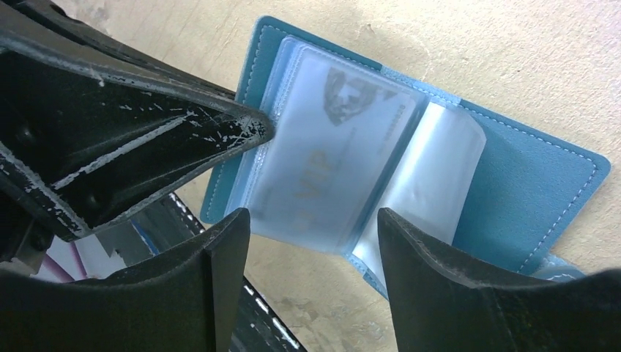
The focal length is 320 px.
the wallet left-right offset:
right 9.1 centimeters
